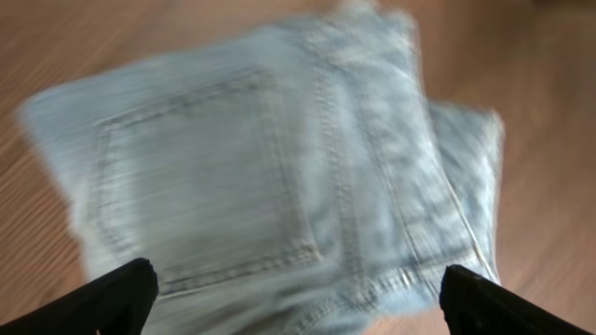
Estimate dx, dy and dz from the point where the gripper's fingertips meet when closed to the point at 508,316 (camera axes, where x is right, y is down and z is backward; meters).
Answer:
(0.047, -0.001, 0.030)

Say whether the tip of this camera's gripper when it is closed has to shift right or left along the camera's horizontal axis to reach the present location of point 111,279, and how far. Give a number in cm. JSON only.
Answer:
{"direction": "left", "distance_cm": 4.6}

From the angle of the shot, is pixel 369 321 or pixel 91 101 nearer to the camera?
pixel 91 101

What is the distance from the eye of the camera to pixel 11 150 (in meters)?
0.22

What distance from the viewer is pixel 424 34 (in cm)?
24.7

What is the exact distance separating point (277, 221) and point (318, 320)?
0.315 feet

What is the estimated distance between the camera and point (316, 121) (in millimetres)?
244

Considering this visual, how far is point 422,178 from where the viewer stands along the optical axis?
0.26m

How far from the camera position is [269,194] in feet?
0.81

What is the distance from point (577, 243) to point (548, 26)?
201 millimetres

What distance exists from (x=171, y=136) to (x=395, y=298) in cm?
23.4

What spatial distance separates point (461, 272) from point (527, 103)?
0.25 m

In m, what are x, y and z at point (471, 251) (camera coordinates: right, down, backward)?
(0.155, 0.075, -0.271)

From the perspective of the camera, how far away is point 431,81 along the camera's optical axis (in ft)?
0.83

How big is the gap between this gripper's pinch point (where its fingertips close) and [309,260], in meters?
0.17

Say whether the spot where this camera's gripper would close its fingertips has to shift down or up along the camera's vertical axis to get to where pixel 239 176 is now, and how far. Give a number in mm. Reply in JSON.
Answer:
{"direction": "up", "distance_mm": 27}

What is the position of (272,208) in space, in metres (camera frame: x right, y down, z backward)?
(-0.022, 0.033, -0.248)

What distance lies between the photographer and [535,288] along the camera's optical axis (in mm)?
283

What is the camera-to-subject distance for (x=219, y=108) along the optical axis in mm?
235

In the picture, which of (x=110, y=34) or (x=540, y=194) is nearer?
(x=110, y=34)

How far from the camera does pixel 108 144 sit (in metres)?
0.23

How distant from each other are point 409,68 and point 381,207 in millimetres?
119

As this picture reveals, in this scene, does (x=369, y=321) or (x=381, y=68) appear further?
(x=369, y=321)

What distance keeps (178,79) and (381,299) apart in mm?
249

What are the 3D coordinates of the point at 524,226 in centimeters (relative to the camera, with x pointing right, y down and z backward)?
(20.8, 5.4, -27.6)
